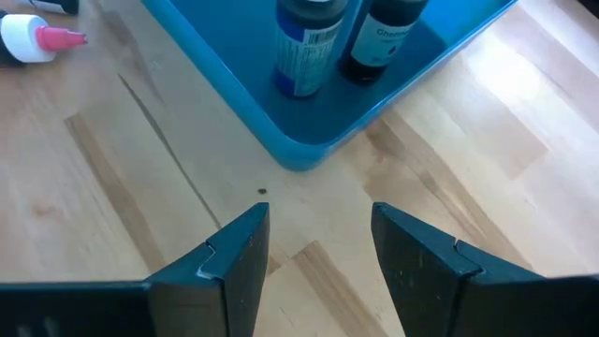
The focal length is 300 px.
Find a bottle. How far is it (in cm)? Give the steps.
Location: (381, 27)
Opposite edges: (357, 20), (400, 47)
Apparent size = √((400 - 357)² + (47 - 20)²) = 51 px
Real size ≈ 3.1 cm
Distance from the camera = focal length · real size / apparent size = 300 · 3.1 / 51 = 18.2 cm
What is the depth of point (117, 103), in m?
0.198
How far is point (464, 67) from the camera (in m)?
0.236
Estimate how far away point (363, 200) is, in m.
0.195
